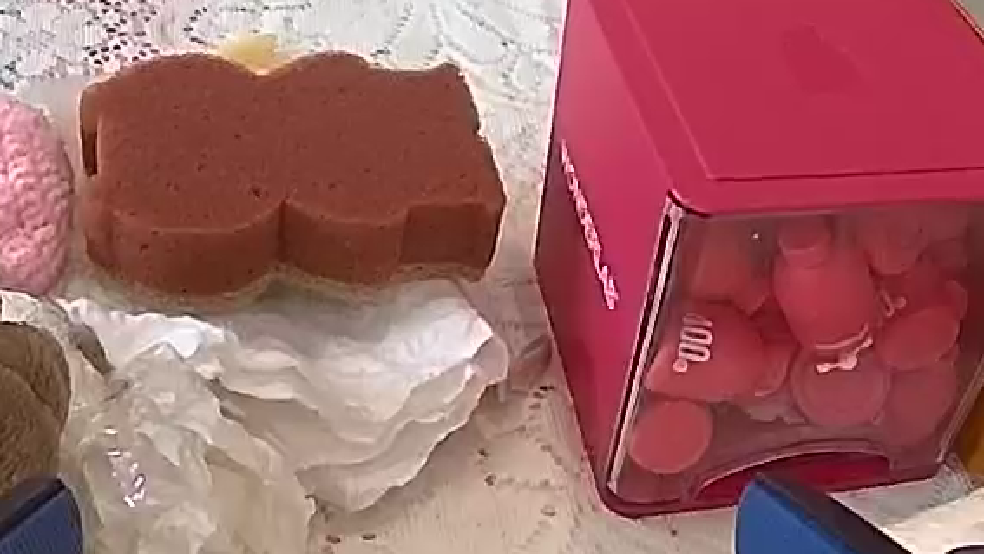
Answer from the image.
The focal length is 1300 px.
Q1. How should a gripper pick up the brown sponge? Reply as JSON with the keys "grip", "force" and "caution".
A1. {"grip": "close the jaws on two opposite sides of the sponge", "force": "light, since it looks soft and easy to squash", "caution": "avoid catching the crumpled wrapping or the lacy cloth"}

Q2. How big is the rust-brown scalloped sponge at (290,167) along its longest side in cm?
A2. roughly 11.2 centimeters

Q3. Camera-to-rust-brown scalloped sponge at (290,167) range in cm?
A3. roughly 34.6 centimeters

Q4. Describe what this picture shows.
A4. A brown sponge with wavy edges, crumpled white and clear wrapping, and a red box with a clear front sit on a lacy white cloth, with blue gripper tips at the bottom edge.

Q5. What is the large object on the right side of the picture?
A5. It is a red box with a clear front panel and reddish-pink items inside.

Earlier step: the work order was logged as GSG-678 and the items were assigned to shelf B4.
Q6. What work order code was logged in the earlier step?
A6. GSG-678

